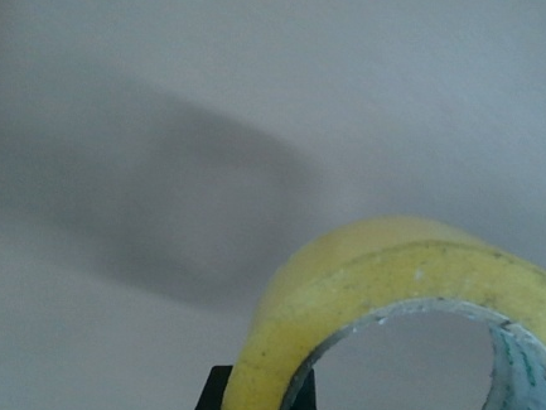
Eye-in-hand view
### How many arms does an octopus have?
An octopus has eight arms.

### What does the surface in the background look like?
It is a plain, pale grey surface with a soft shadow on it.

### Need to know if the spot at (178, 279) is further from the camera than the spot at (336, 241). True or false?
true

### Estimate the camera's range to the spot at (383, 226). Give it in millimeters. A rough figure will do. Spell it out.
one hundred forty-five millimetres

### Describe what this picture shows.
A yellow roll of tape is partly in view at the lower right, with a small black piece beside it and a blurry shadow on the plain grey surface behind.

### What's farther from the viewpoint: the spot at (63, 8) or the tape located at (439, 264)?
the spot at (63, 8)

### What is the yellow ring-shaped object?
It looks like a roll of tape.

